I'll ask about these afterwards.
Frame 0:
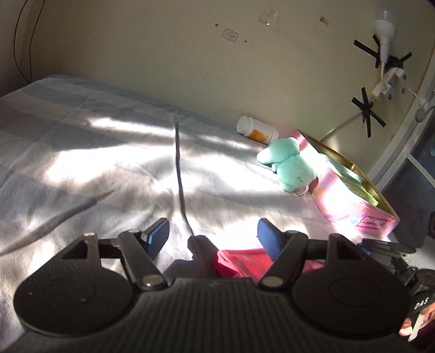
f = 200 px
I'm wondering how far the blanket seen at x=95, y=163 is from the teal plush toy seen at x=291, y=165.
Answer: 0.309 metres
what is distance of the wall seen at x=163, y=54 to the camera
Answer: 0.400 metres
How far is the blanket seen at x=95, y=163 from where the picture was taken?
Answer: 0.212 metres
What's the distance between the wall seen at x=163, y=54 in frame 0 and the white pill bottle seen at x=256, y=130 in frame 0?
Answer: 0.292 metres
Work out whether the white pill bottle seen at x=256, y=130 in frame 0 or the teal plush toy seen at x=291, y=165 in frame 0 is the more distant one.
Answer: the white pill bottle
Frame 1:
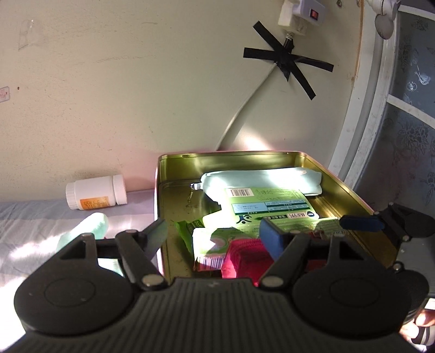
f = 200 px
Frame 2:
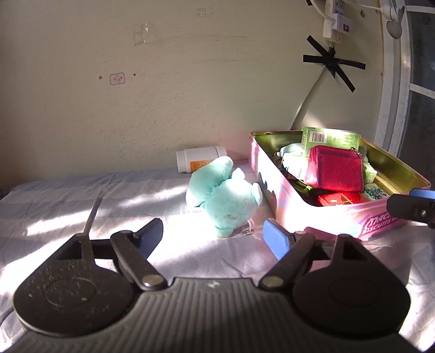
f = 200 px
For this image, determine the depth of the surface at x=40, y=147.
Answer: 0.379 metres
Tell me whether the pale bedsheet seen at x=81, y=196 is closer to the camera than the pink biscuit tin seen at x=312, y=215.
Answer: nope
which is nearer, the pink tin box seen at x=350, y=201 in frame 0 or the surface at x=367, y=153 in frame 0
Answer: the pink tin box seen at x=350, y=201 in frame 0
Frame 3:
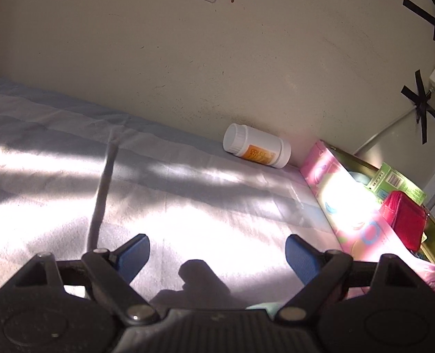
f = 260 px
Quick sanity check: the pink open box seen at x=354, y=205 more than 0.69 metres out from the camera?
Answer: nope
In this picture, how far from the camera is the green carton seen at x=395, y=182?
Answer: 0.357 metres
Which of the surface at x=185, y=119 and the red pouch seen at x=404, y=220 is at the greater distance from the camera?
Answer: the surface at x=185, y=119
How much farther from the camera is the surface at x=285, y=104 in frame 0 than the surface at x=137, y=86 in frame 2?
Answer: 0.131 metres
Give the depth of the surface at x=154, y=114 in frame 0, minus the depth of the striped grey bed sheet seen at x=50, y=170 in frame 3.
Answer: 0.177 metres
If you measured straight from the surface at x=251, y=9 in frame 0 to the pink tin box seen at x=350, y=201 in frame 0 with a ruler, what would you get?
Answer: 0.458 metres
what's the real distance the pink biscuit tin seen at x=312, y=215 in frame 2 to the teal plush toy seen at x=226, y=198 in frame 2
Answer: 0.106 metres
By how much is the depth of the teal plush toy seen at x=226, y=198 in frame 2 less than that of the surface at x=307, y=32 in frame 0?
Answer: 0.126 metres
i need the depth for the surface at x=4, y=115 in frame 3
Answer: 0.233 metres
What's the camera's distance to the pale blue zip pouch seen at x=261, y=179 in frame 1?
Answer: 0.323 metres
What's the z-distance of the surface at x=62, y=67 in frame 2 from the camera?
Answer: 0.308 metres
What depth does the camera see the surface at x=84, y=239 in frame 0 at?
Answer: 0.081 metres
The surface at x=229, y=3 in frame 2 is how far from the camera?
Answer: 0.306 metres
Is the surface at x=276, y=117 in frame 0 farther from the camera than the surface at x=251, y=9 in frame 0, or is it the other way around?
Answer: the surface at x=276, y=117 in frame 0
